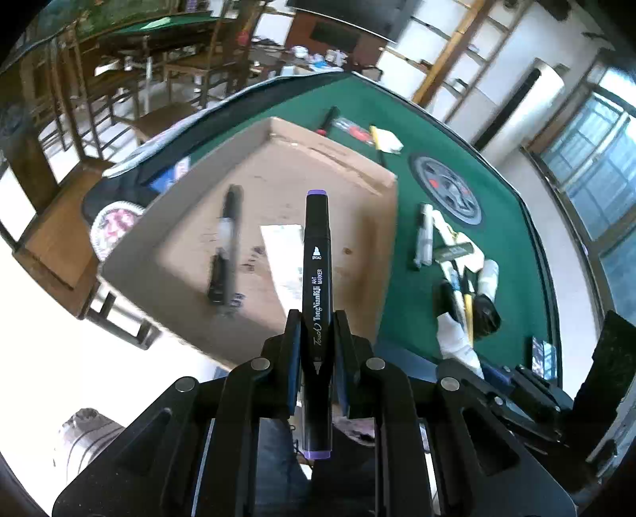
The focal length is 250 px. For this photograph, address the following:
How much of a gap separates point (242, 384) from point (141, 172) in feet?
0.90

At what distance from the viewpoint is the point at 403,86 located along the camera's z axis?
6.370 ft

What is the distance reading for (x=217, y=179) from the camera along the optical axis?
24.8 centimetres

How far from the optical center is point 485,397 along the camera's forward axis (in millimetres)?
103

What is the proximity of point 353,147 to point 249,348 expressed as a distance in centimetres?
36.5

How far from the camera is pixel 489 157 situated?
1.70 meters

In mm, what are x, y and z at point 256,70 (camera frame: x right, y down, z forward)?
(-434, -1402, 1369)

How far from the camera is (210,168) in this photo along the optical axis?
0.23 metres

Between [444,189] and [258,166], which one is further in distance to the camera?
[444,189]

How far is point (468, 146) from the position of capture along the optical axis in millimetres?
701

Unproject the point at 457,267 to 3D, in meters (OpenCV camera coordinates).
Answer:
(0.205, 0.010, 0.312)

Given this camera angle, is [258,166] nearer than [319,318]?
No

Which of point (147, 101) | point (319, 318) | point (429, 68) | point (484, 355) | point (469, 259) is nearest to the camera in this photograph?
point (319, 318)

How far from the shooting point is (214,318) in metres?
0.17

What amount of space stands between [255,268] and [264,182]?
116 mm

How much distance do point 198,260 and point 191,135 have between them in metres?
0.20

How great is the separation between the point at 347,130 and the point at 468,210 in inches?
11.83

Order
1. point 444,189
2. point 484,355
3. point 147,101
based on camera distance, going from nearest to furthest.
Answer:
point 484,355
point 444,189
point 147,101

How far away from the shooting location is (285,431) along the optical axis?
0.32m

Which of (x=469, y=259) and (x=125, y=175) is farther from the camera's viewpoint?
(x=469, y=259)

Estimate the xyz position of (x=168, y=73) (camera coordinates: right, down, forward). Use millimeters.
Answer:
(-944, -1201, 1014)

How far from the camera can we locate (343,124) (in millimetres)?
416

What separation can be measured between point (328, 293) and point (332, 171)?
25.3 cm
